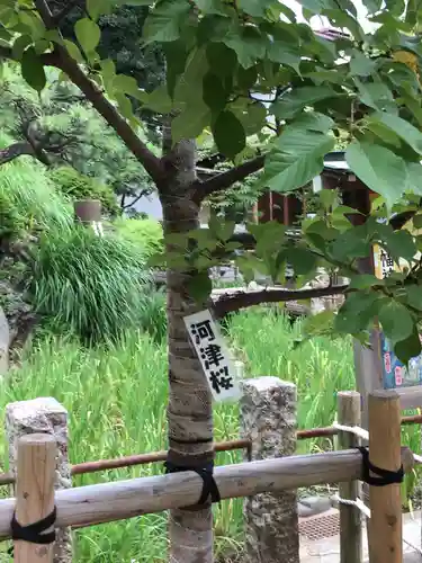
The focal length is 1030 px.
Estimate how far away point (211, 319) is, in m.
2.00
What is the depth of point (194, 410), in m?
2.05
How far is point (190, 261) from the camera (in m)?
1.91
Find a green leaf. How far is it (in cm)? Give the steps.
Pixel: (298, 153)
Edge pixels: (272, 189), (325, 116)
Size in pixels = sqrt((325 - 272)^2 + (189 - 116)^2) = 90 px
Actual size ≈ 12.0 cm
Depth = focal length * actual size / size in pixels = 1030 * 12.0 / 90 = 137.3 cm
